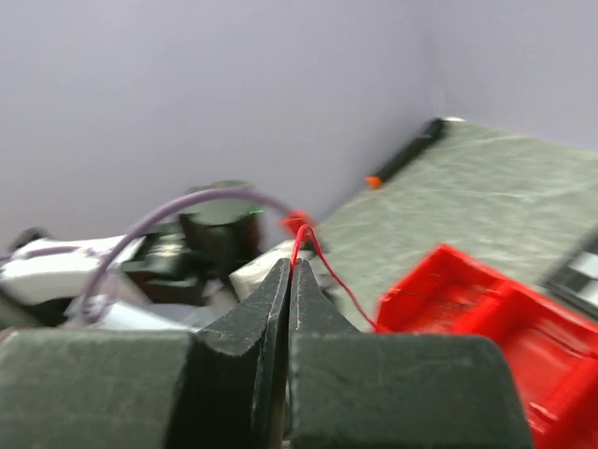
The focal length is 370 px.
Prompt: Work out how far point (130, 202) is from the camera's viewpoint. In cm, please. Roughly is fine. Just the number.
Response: 69

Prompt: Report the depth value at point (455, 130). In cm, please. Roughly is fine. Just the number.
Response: 91

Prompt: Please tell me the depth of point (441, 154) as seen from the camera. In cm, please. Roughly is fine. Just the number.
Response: 86

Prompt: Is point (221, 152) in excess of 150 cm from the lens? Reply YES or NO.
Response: NO

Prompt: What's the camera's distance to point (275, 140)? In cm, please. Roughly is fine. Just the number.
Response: 78

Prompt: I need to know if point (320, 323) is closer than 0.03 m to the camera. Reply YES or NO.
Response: NO

